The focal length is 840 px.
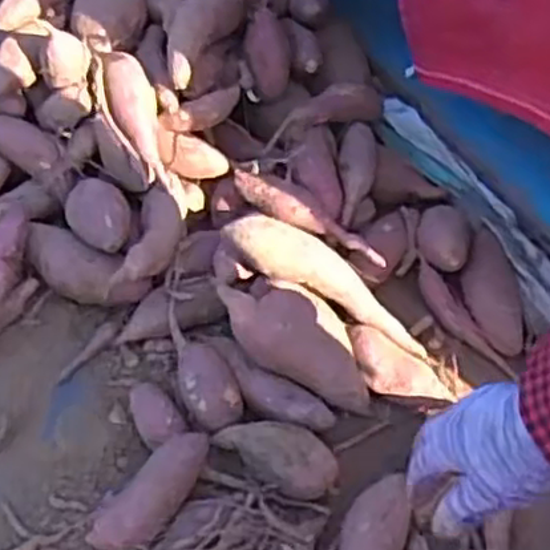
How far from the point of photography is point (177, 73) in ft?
2.491

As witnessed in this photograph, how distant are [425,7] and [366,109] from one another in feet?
0.490

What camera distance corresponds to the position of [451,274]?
0.830 m

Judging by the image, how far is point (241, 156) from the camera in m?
0.861

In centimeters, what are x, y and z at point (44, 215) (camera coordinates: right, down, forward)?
(-22.7, -5.8, 81.3)

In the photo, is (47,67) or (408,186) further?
(408,186)

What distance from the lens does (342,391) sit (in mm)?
736

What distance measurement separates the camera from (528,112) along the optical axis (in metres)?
0.645

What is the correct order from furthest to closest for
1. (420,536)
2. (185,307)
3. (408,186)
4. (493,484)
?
(408,186)
(185,307)
(420,536)
(493,484)

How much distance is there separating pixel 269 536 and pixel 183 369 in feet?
0.501

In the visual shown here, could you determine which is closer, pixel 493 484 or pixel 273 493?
pixel 493 484

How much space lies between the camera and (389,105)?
3.177 ft

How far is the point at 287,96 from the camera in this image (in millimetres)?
894

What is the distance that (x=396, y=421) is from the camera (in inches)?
29.84

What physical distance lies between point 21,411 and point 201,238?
9.15 inches

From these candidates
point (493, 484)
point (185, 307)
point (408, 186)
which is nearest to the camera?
point (493, 484)

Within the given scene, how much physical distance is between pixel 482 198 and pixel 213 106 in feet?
0.988

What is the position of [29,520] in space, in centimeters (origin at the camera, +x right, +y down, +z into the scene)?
(-19.8, 19.6, 68.7)

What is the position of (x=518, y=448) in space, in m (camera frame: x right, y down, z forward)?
(0.138, 0.098, 0.499)

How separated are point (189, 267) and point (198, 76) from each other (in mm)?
187

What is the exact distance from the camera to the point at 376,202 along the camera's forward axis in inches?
35.00

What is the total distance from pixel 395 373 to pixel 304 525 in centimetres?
15.6

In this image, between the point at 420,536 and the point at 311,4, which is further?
the point at 311,4
